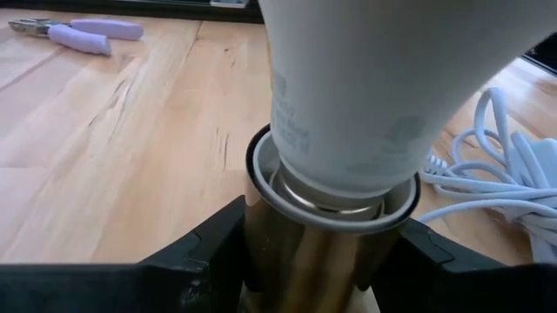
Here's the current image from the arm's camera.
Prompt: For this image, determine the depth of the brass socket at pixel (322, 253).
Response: 6.5 centimeters.

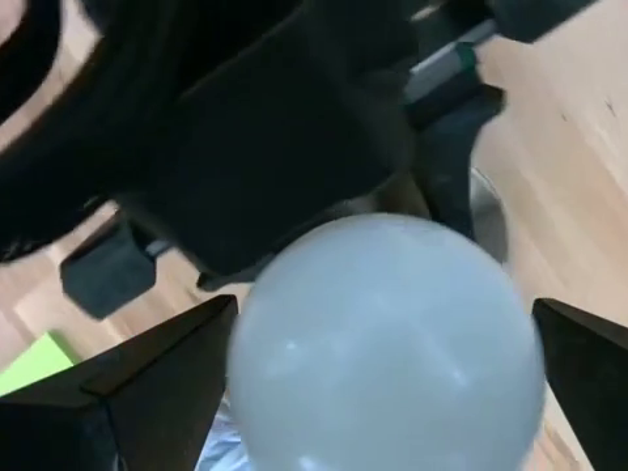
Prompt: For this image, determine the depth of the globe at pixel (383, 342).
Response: 7.5 centimeters.

